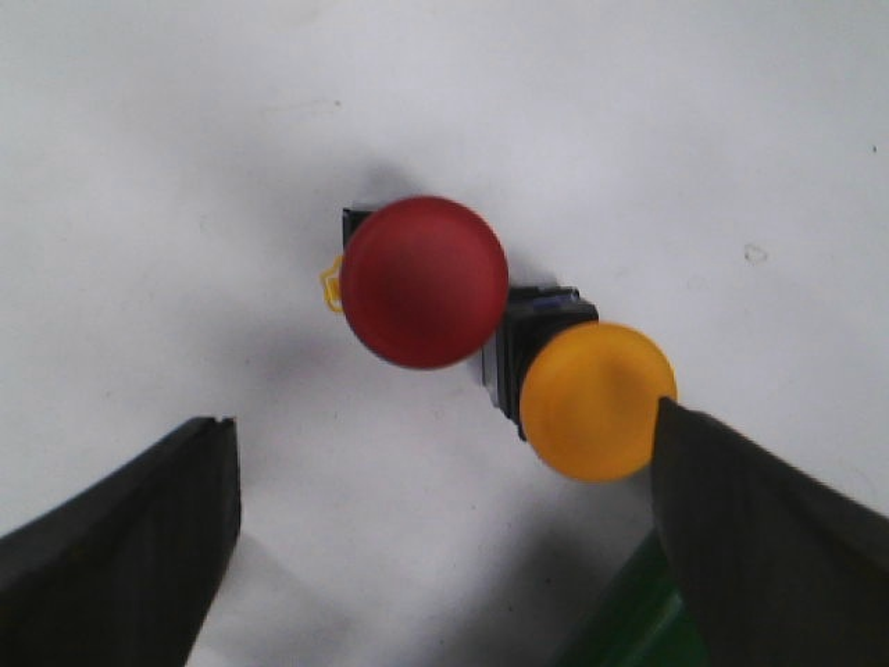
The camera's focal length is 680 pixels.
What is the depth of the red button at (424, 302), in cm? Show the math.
True size ≈ 3.9 cm
Edges: (424, 196), (424, 367)
Size in pixels = 367 - 196 = 171 px
Depth = focal length × true size / size in pixels = 680 × 3.9 / 171 = 15.5 cm
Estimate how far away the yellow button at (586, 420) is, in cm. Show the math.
True size ≈ 3.8 cm
Edges: (564, 474), (626, 327)
Size in pixels = √((626 - 564)² + (474 - 327)²) = 160 px
Depth = focal length × true size / size in pixels = 680 × 3.8 / 160 = 16.1 cm
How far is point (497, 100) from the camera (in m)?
0.222
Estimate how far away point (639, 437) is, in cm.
16.5
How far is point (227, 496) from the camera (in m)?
0.109
